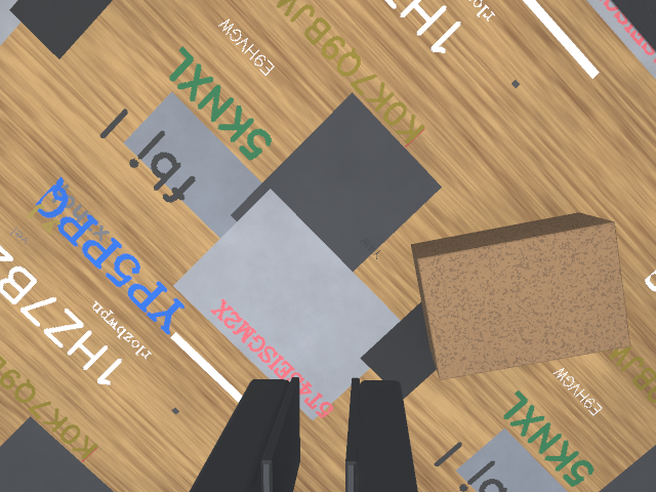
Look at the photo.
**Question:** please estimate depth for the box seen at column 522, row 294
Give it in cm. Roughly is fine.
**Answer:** around 37 centimetres

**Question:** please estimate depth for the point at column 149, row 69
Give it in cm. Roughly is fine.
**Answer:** around 43 centimetres

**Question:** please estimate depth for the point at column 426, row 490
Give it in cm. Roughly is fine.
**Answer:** around 47 centimetres

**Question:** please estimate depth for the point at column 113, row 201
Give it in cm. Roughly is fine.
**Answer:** around 45 centimetres

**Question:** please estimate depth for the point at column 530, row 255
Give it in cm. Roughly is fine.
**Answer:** around 37 centimetres

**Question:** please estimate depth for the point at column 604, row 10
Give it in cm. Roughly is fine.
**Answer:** around 40 centimetres

